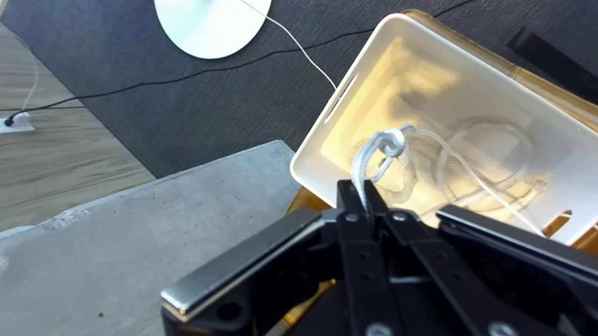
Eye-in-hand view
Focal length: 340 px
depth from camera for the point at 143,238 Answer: 25.0 in or so.
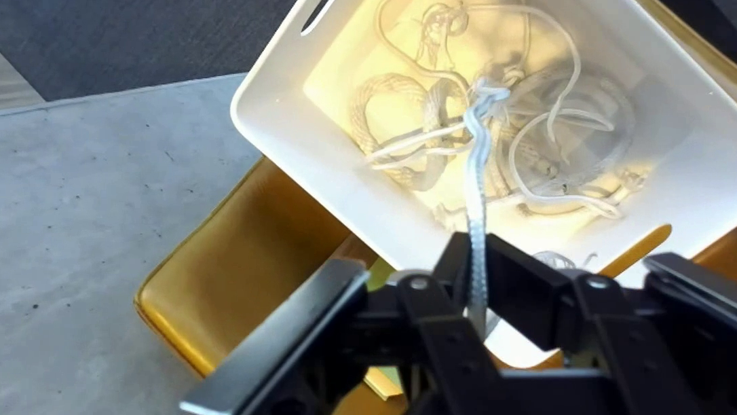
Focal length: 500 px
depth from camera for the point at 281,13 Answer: 52.8 in or so.
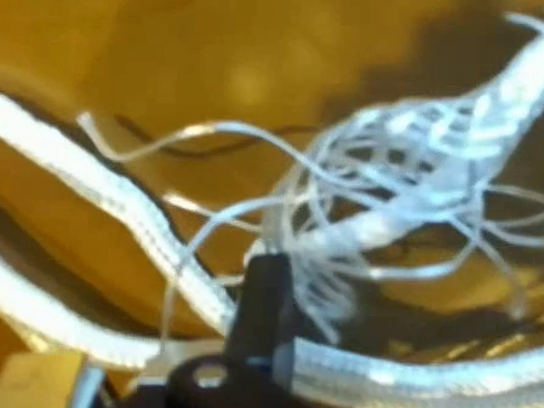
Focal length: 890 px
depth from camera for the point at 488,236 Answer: 6.2 in or so.
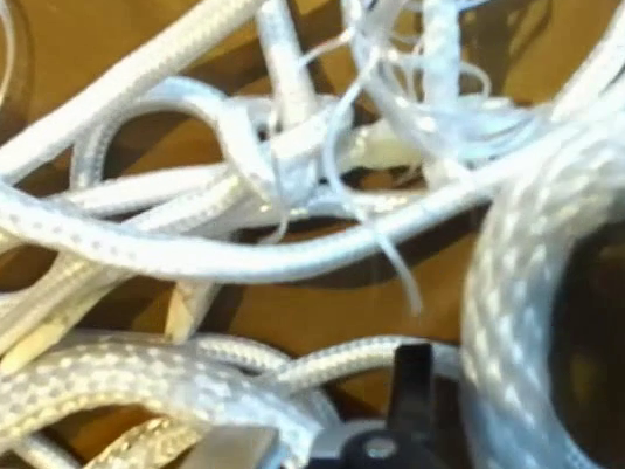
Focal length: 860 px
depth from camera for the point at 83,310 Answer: 7.8 in or so.
